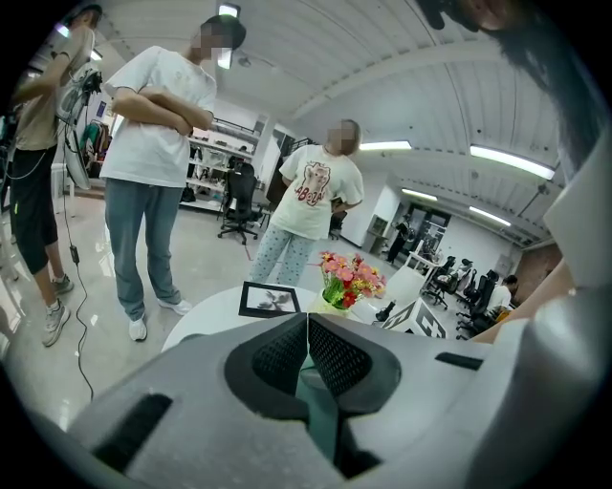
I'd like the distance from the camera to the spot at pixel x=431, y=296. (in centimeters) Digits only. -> 268.6
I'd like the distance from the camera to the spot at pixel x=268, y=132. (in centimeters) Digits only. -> 279.3
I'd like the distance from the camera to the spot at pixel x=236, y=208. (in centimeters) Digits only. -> 181.8
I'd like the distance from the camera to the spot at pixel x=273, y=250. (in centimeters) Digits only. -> 98.8
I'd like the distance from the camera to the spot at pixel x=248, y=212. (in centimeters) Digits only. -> 189.4
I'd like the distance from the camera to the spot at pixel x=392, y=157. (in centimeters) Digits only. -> 307.8
